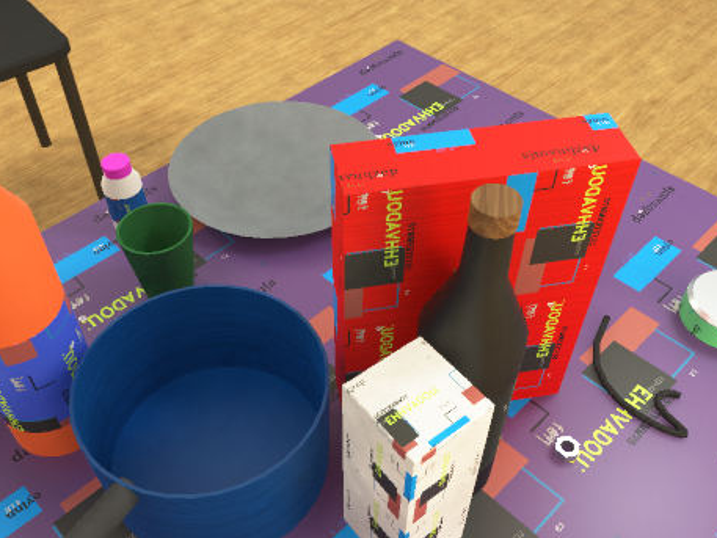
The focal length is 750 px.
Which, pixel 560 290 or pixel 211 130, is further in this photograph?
pixel 211 130

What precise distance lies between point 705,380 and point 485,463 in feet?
0.858

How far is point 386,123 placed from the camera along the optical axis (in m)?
1.005

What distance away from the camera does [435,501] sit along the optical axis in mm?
510

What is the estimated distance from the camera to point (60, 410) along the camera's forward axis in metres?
0.616

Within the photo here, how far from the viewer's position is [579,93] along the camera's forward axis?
2152 mm

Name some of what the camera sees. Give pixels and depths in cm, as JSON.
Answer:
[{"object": "plate", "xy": [262, 168], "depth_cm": 93.1}, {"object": "pot", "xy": [187, 430], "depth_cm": 67.1}]

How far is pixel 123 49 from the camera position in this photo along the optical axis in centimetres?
231.2

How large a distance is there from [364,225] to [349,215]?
15 mm

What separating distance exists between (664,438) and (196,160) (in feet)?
1.990

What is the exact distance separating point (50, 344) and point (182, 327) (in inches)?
4.99

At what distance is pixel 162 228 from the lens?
780mm

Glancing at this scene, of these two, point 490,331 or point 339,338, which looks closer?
point 490,331

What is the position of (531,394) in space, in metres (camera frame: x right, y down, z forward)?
(0.160, 0.117, 0.699)

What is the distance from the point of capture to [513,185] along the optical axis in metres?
0.504

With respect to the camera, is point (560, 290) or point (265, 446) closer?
point (560, 290)

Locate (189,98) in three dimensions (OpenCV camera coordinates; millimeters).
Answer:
(-481, -485, 2130)

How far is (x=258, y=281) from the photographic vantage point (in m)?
0.804
